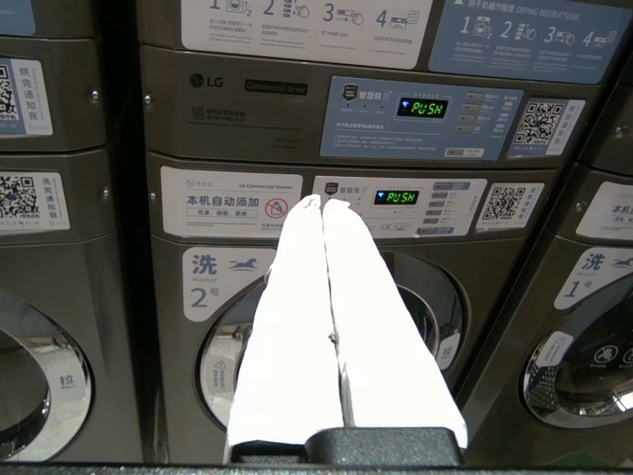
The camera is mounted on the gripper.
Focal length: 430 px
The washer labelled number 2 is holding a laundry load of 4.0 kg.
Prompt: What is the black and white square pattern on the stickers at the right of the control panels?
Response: A QR code

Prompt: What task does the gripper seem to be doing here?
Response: Operating a laundry machine

Prompt: Say which is nearer to the lens: the spot at (186, 20) or the spot at (117, 338).
Response: spot at (186, 20)

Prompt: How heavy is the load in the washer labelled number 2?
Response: The load in that washer is 4.0 kg.

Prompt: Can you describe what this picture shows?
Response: A gripper with two bright white fingers is held in front of grey commercial washers and dryers with lit displays and instruction labels.

Prompt: For the log: distance between the washer control panel at (397, 197) and the spot at (541, 266) (centimetres)?
Response: 38.6

